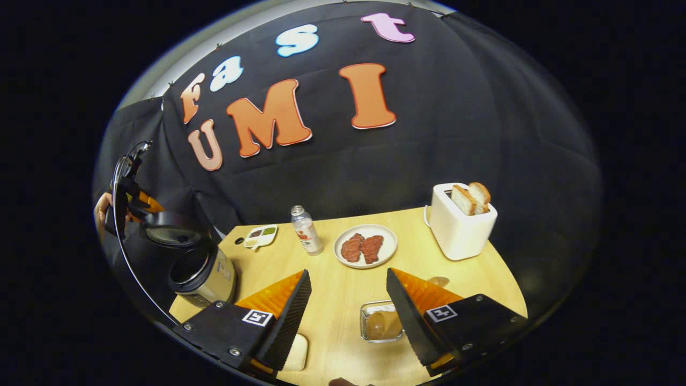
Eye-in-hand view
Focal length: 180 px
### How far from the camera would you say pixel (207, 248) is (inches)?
Approx. 15 in

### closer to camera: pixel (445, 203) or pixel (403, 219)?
Pixel (445, 203)

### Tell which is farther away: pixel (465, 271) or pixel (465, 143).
Pixel (465, 143)

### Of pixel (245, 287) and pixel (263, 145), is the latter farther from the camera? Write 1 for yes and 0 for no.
1

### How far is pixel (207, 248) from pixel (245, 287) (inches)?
Approx. 7 in

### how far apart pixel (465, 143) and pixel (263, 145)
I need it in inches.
Approx. 32 in

